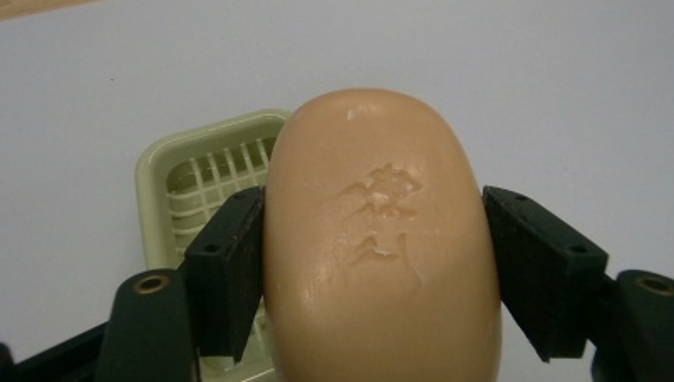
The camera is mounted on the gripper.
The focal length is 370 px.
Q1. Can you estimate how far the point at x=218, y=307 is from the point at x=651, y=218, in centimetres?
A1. About 23.4 centimetres.

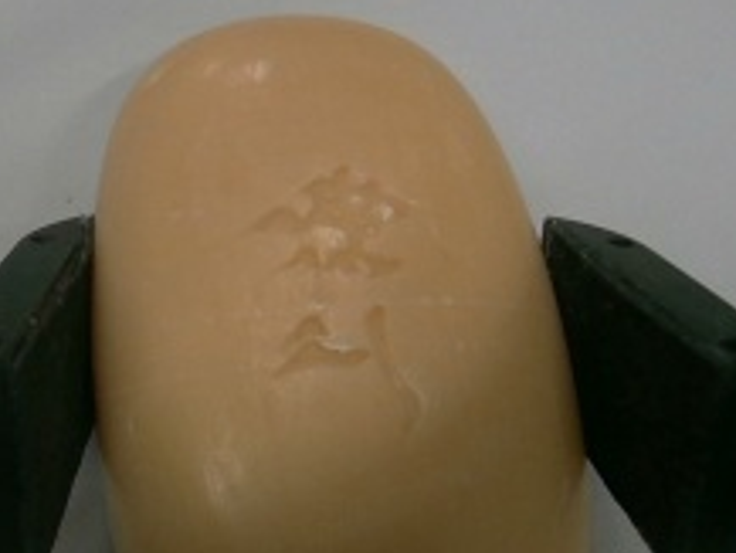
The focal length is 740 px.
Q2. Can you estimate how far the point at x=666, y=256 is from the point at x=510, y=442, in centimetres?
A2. About 5.9 centimetres.

